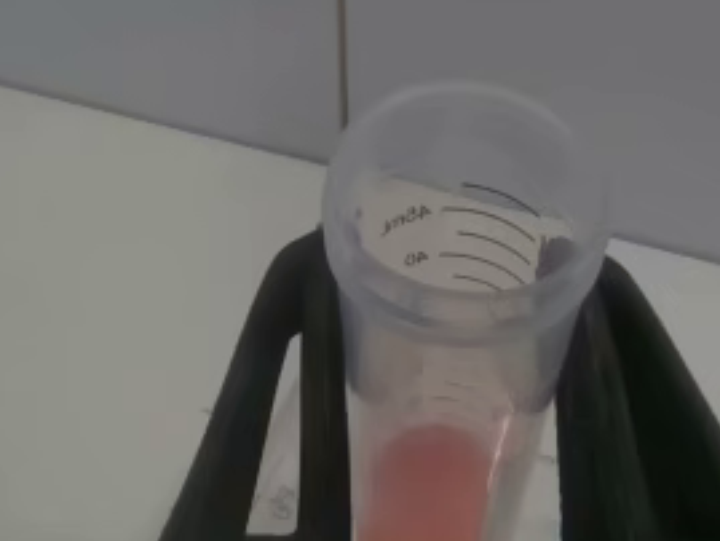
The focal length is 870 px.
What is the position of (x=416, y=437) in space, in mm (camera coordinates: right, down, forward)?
(8, 23, 118)

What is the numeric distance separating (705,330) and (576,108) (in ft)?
0.354

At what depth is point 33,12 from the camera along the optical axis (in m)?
0.459

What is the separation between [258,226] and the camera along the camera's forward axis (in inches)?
16.52

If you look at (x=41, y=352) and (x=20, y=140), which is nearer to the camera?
(x=41, y=352)

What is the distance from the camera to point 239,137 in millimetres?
458

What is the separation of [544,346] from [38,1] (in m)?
0.421

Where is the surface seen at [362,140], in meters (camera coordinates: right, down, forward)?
(0.000, -0.017, 0.115)

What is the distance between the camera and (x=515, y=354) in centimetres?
10.5

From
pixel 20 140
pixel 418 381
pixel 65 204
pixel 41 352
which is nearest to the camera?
pixel 418 381

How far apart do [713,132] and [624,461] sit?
29.9 cm

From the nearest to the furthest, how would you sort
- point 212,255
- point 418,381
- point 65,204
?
1. point 418,381
2. point 212,255
3. point 65,204

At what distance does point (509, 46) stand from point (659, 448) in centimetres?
29.8

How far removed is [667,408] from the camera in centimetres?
9.2

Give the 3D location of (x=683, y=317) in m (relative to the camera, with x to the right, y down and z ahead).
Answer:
(0.138, 0.020, 0.366)

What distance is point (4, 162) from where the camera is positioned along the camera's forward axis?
0.461 meters

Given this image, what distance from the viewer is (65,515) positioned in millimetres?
308

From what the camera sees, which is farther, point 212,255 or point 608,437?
point 212,255

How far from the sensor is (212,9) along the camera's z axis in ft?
1.352

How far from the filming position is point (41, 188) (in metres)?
0.445

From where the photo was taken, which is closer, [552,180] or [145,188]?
[552,180]

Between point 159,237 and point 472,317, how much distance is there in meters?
0.335

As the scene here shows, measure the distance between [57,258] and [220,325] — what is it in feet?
0.303
